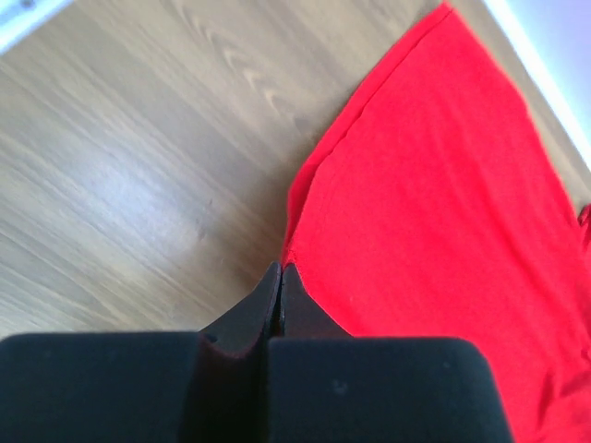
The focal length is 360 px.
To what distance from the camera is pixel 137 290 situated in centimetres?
25.5

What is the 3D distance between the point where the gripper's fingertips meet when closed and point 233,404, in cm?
9.5

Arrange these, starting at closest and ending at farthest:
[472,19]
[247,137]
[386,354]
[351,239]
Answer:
[386,354]
[247,137]
[351,239]
[472,19]

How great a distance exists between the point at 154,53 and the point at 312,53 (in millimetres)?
138

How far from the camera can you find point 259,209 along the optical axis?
299mm

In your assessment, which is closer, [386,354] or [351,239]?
[386,354]

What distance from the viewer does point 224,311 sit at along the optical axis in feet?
0.92

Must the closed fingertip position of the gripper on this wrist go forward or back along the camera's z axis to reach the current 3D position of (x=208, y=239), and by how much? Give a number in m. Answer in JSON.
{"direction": "forward", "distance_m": 0.130}

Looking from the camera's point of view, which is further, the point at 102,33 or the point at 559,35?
the point at 559,35

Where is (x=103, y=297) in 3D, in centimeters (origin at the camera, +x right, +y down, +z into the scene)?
(-13.3, 4.9, 24.6)

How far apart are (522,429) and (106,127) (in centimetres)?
52.4

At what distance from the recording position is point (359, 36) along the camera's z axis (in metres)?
0.35

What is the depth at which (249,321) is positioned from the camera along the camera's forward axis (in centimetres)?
8.5

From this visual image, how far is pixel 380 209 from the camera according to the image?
34.7cm

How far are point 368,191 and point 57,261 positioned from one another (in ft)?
0.84

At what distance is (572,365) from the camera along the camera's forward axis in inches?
18.21

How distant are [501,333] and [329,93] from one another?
0.32m

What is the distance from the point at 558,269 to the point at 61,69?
575mm

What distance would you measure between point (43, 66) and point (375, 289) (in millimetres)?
303

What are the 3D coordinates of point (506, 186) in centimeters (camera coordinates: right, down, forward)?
(25.2, -4.7, 43.4)

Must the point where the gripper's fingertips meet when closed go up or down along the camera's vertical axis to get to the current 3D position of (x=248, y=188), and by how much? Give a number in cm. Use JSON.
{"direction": "up", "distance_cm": 4.9}

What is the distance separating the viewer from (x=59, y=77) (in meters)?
0.24

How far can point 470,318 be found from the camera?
1.252ft

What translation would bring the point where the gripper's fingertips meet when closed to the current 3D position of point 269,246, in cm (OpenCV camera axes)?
(-1.8, -0.1, 15.2)

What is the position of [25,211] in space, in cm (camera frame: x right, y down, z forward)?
(-17.5, -0.9, 22.9)

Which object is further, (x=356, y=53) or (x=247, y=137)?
(x=356, y=53)

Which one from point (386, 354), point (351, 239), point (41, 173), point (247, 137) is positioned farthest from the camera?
point (351, 239)
